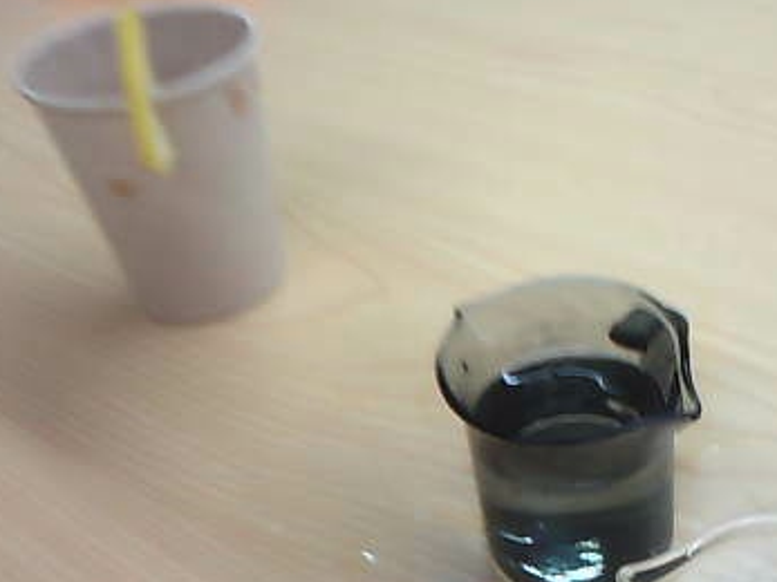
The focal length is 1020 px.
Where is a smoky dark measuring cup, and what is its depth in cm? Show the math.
Position in the image: (563, 372)
Edges: (540, 281), (627, 561)
Size in pixels = sqrt((627 - 540)^2 + (561 - 281)^2) = 293 px
Physical size: about 7.2 cm
Depth = focal length * physical size / size in pixels = 1020 * 7.2 / 293 = 25.1 cm
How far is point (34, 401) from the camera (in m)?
0.33
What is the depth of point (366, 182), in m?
0.43
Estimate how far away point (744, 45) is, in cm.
50.3
